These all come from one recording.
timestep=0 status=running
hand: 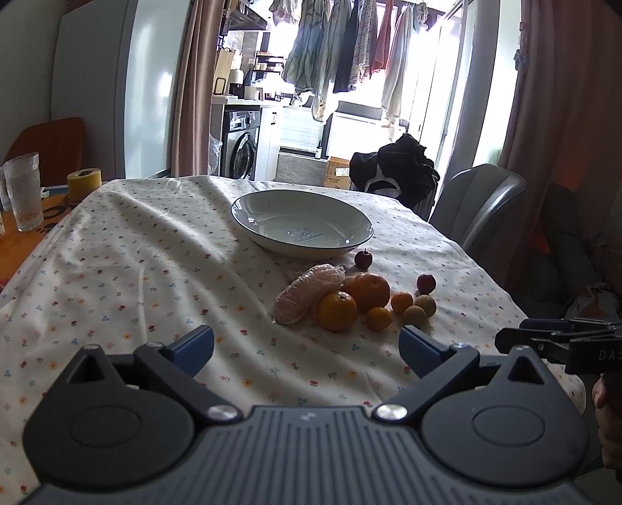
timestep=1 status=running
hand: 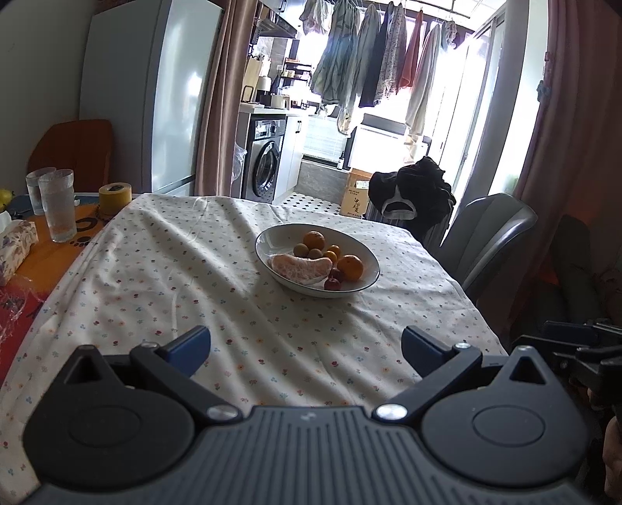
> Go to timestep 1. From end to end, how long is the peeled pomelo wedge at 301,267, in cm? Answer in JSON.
{"result_cm": 9.2}
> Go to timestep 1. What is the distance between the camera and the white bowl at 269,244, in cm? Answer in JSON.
{"result_cm": 48.2}
